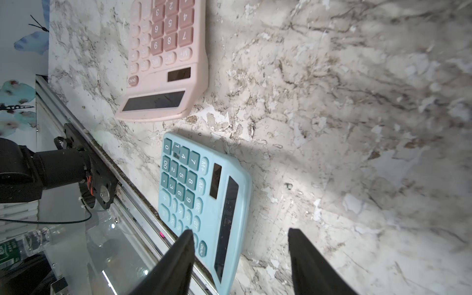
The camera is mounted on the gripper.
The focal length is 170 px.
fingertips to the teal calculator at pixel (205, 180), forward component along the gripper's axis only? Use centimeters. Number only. 6.5
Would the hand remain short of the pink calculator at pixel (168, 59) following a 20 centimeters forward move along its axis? no
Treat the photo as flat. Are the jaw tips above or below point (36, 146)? below
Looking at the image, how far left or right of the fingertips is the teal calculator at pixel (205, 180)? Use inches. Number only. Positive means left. 1.2
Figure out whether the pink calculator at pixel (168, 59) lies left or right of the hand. left
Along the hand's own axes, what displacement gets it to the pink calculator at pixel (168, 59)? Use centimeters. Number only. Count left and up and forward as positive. (7.2, 8.6, 12.5)
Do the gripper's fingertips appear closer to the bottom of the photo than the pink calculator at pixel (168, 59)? yes
